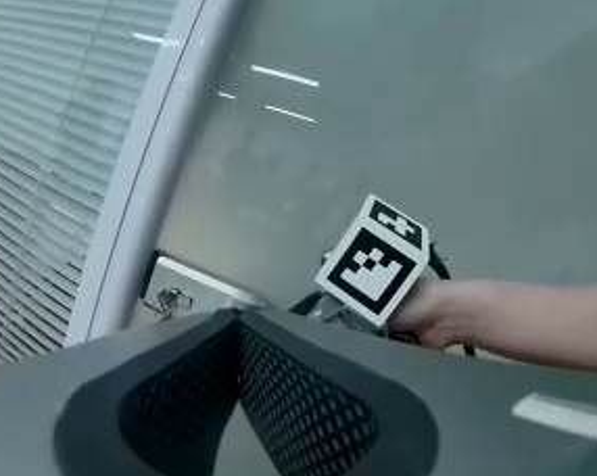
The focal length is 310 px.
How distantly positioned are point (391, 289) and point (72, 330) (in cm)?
37.6

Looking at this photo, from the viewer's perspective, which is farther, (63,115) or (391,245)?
(63,115)

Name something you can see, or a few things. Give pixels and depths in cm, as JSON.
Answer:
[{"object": "door", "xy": [447, 49], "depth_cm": 32.7}]

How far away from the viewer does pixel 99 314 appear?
13.51 inches

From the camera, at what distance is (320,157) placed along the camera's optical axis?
35.4 centimetres

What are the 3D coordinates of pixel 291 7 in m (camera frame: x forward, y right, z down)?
(0.327, 0.000, -0.285)

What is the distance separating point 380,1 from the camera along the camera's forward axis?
0.320 metres

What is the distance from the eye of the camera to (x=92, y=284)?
1.102ft

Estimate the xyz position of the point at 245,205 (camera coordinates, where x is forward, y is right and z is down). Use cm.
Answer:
(36.3, -6.1, -3.7)

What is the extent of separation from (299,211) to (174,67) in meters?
0.220

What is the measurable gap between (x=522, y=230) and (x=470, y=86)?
0.180 metres

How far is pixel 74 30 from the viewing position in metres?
0.309

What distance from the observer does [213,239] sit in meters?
0.371

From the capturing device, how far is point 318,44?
0.334 metres

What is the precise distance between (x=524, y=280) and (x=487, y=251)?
6.6 centimetres

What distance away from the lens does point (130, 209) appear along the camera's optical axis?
1.055ft

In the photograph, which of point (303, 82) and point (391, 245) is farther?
point (303, 82)
